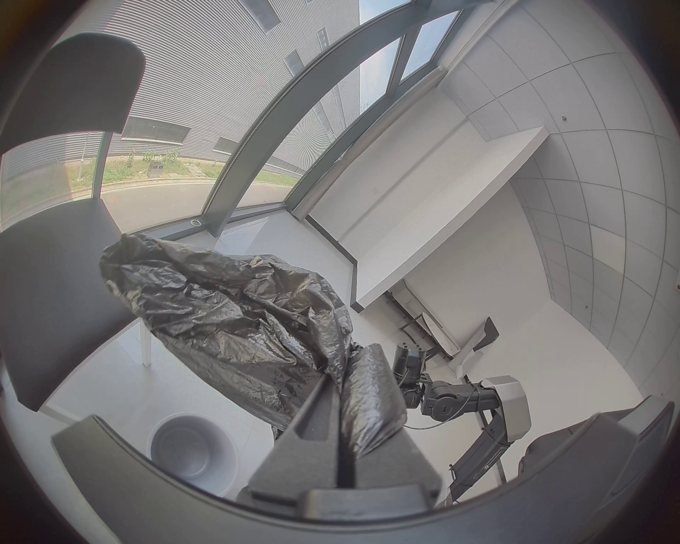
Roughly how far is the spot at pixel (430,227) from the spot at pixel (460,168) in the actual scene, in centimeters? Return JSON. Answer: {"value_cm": 145.0}
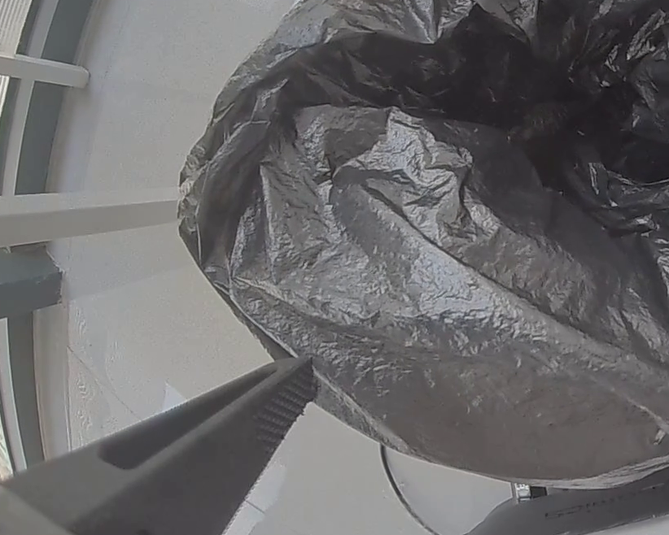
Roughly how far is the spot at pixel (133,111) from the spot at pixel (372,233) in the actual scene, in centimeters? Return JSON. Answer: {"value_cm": 54.7}
